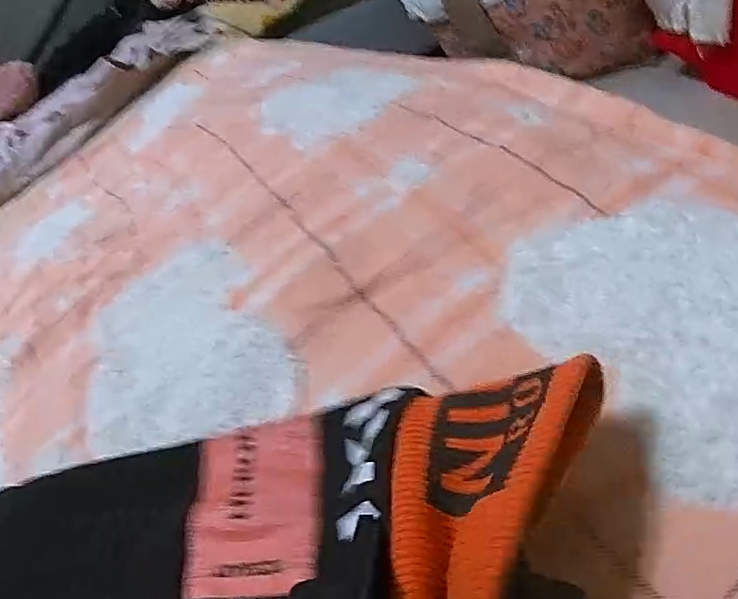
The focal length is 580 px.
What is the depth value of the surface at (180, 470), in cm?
16.8 centimeters
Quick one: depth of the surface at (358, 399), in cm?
15.5 centimeters
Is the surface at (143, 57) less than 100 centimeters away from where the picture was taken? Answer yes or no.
yes
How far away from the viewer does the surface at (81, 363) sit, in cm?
24.3 centimeters
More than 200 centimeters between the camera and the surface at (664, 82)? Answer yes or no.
no
